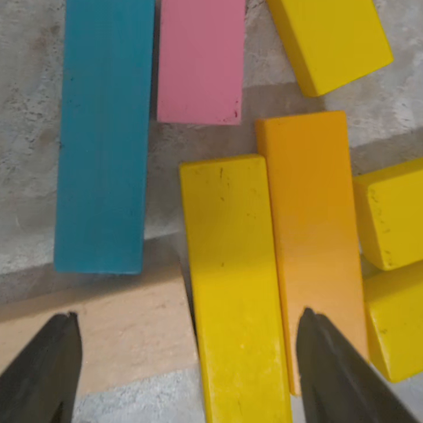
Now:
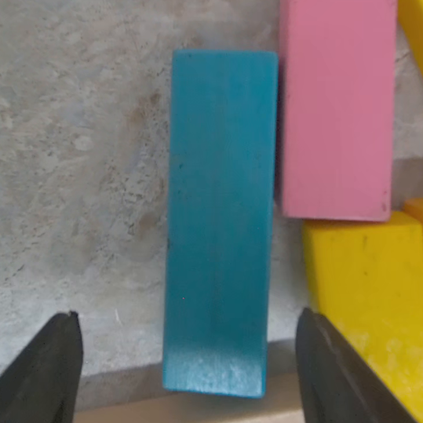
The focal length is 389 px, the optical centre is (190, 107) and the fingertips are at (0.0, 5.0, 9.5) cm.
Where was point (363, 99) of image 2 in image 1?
[221, 28]
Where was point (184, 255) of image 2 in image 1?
[73, 155]
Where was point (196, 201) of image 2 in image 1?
[84, 110]
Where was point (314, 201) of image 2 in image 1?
[182, 109]
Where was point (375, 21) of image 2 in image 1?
out of view
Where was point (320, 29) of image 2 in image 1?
out of view
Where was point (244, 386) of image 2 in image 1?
[123, 266]
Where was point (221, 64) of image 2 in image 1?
out of view
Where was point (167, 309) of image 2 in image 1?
[58, 202]
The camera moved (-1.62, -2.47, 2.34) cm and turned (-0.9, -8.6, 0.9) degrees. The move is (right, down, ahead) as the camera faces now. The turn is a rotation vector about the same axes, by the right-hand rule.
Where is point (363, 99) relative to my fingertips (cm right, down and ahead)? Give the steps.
Match in image 1: (221, 28)
Lens distortion: small
Without the rotation = (221, 28) rotated by (0.9, 8.6, -0.9) degrees = (280, 19)
Disparity in x = 280 - 363 = -83 px
Pixels from centre = 280 - 190 = 90 px
Depth = (focal length × move right - pixels from centre × move ahead) / disparity = (389 × (-1.62) - 90 × 2.34) / (-83) = (-630.18 - 210.6) / (-83) = -840.78 / (-83) = 10.1 cm
Right of the camera = (x - centre x) × depth / focal length = (363 - 190) × 10.1 / 389 = 4.5 cm
Down from the camera = (y - centre y) × depth / focal length = (99 - 107) × 10.1 / 389 = -0.2 cm
Offset = (right, down, depth) - fingertips = (4.5, -0.2, 10.1) - (0.0, 5.0, 9.5) = (4.5, -5.2, 0.6) cm
Between the fingers? no
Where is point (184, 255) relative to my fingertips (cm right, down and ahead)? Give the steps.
Match in image 1: (73, 155)
Lens distortion: small
Without the rotation = (73, 155) rotated by (0.9, 8.6, -0.9) degrees = (135, 149)
Disparity in y = 149 - 255 = -106 px
Pixels from centre = 149 - 107 = 42 px
Depth = (focal length × move down - pixels from centre × move ahead) / disparity = (389 × (-2.47) - 42 × 2.34) / (-106) = (-960.83 - 98.28) / (-106) = -1059.11 / (-106) = 10.0 cm
Right of the camera ≈ -0.1 cm
Down from the camera ≈ 3.5 cm
Offset = (right, down, depth) - fingertips = (-0.1, 3.5, 10.0) - (0.0, 5.0, 9.5) = (-0.1, -1.5, 0.5) cm
Between the fingers? maybe
